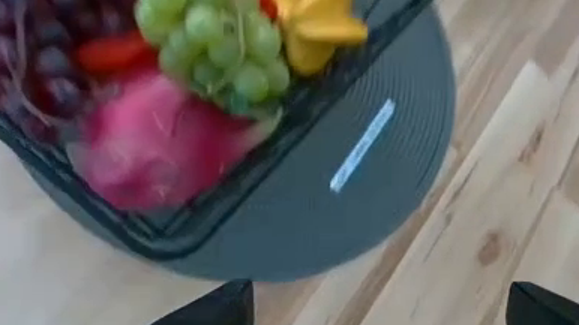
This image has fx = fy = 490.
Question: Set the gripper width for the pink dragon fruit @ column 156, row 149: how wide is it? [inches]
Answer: 3.2

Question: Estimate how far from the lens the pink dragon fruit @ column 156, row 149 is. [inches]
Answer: 10.6

